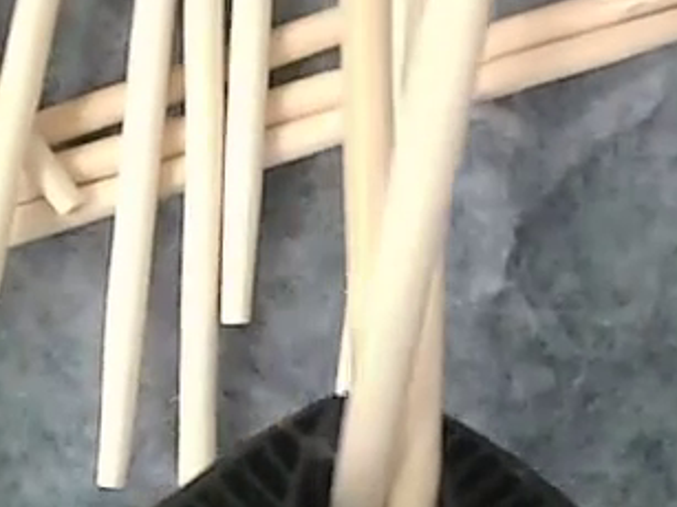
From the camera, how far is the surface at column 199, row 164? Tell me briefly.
The depth is 15.5 cm.
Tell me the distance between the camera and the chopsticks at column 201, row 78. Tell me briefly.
Maybe 15.5 cm.
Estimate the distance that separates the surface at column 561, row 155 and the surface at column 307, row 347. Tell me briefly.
The distance is about 5.1 cm.
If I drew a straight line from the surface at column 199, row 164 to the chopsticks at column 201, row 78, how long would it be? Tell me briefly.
Best guess: 1.3 cm.
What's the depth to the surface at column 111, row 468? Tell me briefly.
Approximately 15.8 cm.
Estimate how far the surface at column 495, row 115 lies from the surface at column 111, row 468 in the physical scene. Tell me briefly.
I'd say 8.2 cm.
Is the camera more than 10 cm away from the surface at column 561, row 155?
Yes.
